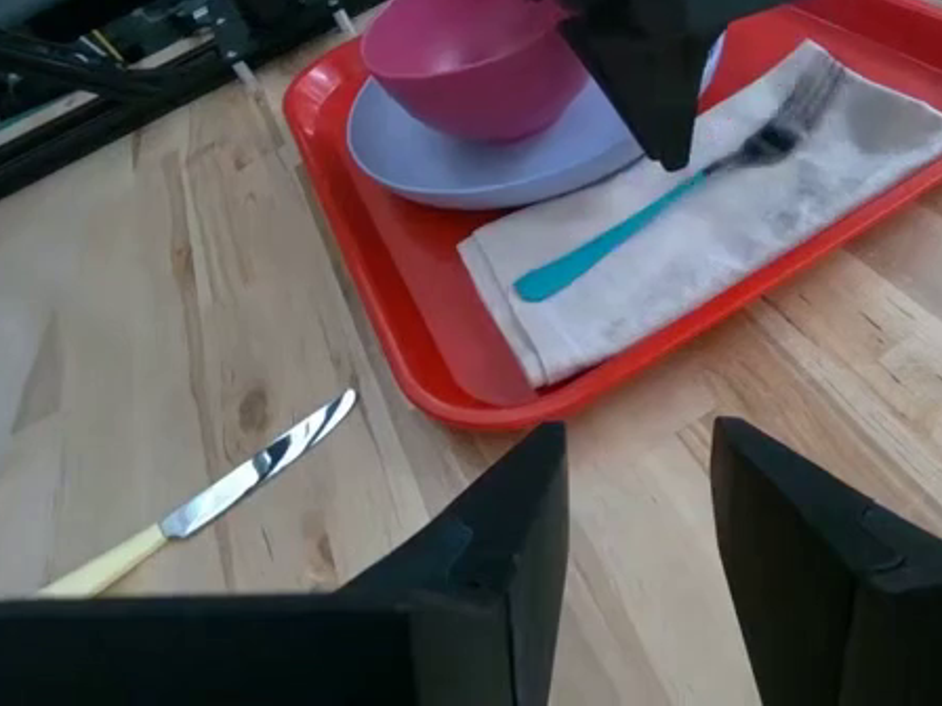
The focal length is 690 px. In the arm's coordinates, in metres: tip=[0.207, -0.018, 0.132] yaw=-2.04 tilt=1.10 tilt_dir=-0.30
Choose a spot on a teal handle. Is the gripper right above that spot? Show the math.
Teal handle: pixel (562, 272)
Going straight down, the gripper lands at: (750, 681)
Offset right in the image ≈ -0.061 m
Offset up in the image ≈ 0.190 m
Image right, in the arm's axes = (cos(yaw), sin(yaw)) = (cos(-2.04), sin(-2.04)) = (-0.452, -0.892)
Image up, in the arm's axes = (-sin(yaw), cos(yaw)) = (0.892, -0.452)
Move = offset right × image right + offset up × image up = -0.061 × (-0.452, -0.892) + 0.190 × (0.892, -0.452) = (0.197, -0.031) m
New position = tip + move = (0.207, -0.018) + (0.197, -0.031) = (0.404, -0.049) m
Length of the move = √(0.197² + (-0.031)²) = 0.199 m
Lined up (within 0.02 m)? 0.199 ≥ 0.02, so no
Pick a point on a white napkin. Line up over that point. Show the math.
White napkin: pixel (758, 209)
Going straight down, the gripper lands at: (750, 681)
Offset right in the image ≈ 0.038 m
Offset up in the image ≈ 0.206 m
Image right, in the arm's axes = (cos(yaw), sin(yaw)) = (cos(-2.04), sin(-2.04)) = (-0.452, -0.892)
Image up, in the arm's axes = (-sin(yaw), cos(yaw)) = (0.892, -0.452)
Move = offset right × image right + offset up × image up = 0.038 × (-0.452, -0.892) + 0.206 × (0.892, -0.452) = (0.167, -0.127) m
New position = tip + move = (0.207, -0.018) + (0.167, -0.127) = (0.374, -0.145) m
Length of the move = √(0.167² + (-0.127)²) = 0.210 m
Lined up before moving (within 0.02 m)? 0.210 ≥ 0.02, so no
